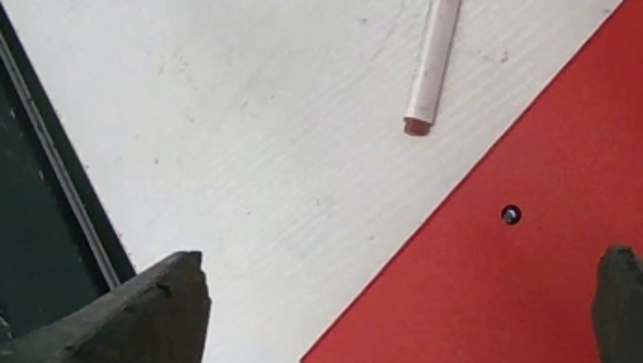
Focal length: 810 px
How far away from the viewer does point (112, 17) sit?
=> Roughly 45.3 centimetres
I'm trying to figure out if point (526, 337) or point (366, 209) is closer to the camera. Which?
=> Point (526, 337)
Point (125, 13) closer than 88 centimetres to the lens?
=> Yes
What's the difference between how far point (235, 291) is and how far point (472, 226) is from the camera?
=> Roughly 7.0 centimetres
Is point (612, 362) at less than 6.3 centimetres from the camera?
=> No
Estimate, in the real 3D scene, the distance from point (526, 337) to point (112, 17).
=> Roughly 28.4 centimetres
